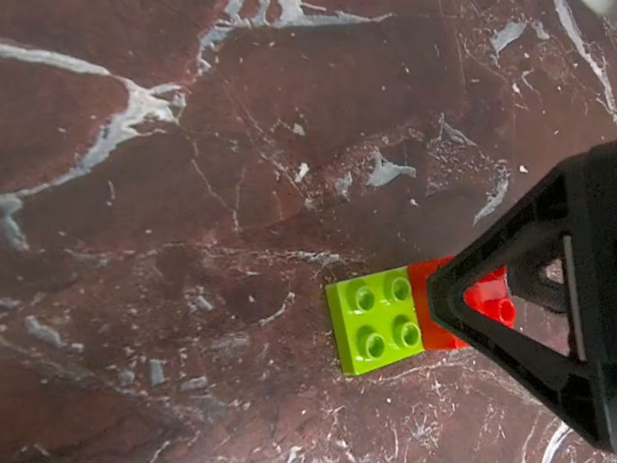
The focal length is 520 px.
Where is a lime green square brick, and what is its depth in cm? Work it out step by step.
Position in the image: (373, 311)
Edges: (365, 276), (385, 366)
Size in pixels = sqrt((385 - 365)^2 + (366 - 276)^2) = 92 px
True size: about 3.2 cm
Distance = focal length * true size / size in pixels = 520 * 3.2 / 92 = 18.1 cm
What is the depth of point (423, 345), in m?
0.202
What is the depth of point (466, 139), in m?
0.244
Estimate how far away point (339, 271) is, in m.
0.197
